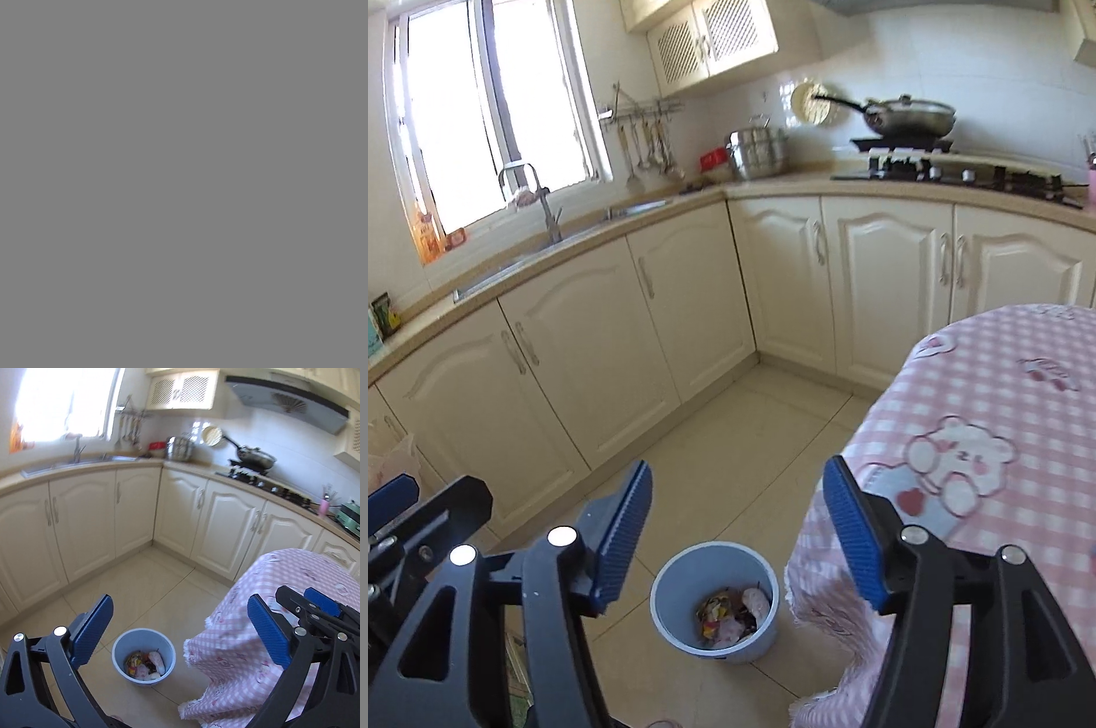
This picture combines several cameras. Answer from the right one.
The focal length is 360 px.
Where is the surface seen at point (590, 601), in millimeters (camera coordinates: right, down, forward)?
(-32, 53, 63)

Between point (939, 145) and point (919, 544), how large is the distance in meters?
1.202

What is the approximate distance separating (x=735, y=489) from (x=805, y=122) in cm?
156.3

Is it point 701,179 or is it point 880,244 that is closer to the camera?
point 880,244

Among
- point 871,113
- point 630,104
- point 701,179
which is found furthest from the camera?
point 701,179

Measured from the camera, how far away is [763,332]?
1.516 m

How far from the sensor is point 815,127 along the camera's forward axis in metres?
1.365

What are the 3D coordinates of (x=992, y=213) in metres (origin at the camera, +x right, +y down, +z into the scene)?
(0.623, -0.368, 0.641)

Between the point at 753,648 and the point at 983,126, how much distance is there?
170.9 centimetres

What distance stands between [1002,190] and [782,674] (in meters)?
1.283

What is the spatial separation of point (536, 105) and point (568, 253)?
42.73 inches

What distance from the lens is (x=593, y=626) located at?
29.14 inches

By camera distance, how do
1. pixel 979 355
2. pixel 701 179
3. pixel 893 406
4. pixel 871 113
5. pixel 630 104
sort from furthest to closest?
pixel 701 179 > pixel 630 104 > pixel 871 113 > pixel 979 355 > pixel 893 406

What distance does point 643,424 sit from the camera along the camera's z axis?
1.274 metres

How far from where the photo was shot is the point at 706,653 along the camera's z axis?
46.6 centimetres

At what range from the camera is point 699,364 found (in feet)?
4.573

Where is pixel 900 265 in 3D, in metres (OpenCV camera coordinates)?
(0.477, -0.283, 0.919)

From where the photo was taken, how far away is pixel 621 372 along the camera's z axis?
115.0 centimetres

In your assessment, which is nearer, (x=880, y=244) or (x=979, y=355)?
(x=979, y=355)

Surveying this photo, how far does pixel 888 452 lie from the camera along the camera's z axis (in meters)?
0.231

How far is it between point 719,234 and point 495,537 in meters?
1.355

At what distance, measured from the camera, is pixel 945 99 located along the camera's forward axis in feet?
2.949

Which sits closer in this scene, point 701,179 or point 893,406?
point 893,406
